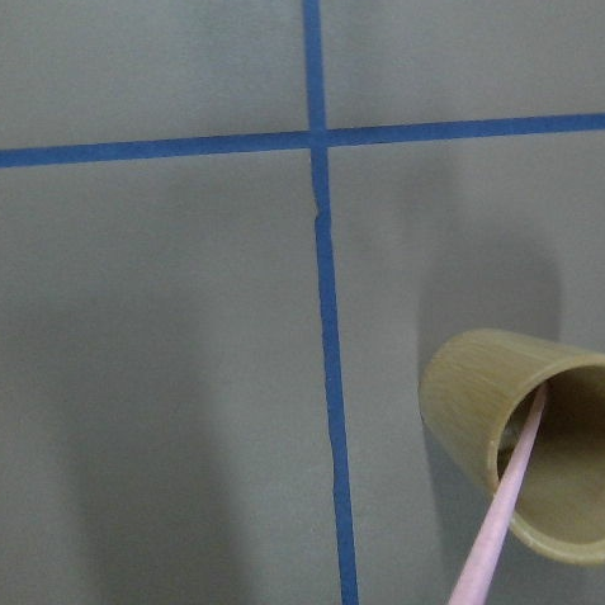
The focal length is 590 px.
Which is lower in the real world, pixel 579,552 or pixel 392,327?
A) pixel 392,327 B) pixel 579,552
A)

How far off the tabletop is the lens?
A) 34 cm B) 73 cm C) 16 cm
A)

